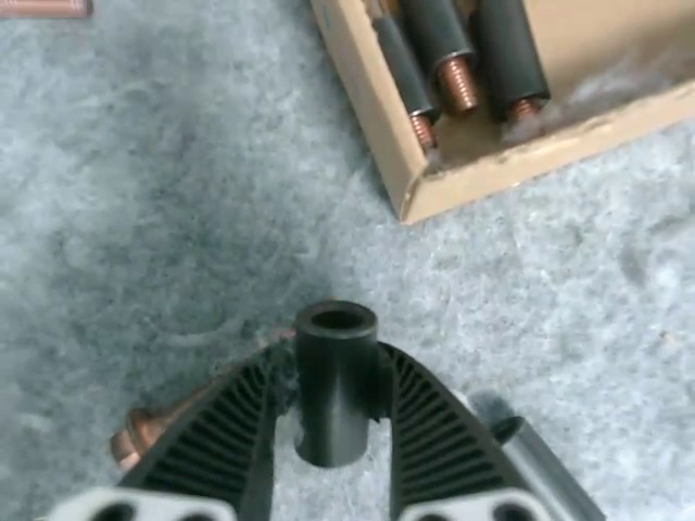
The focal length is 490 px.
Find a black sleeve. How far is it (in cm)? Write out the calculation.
Location: (337, 380)
Opposite edges: (341, 300), (344, 464)
Apparent span = √((344 - 341)² + (464 - 300)²) = 164 px
Actual span ≈ 3.9 cm
Distance = focal length · actual span / apparent span = 490 · 3.9 / 164 = 11.7 cm
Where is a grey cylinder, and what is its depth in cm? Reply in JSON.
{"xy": [538, 471], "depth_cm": 13.4}
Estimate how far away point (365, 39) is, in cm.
11.5
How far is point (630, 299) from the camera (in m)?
0.15
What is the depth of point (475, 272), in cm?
15.7
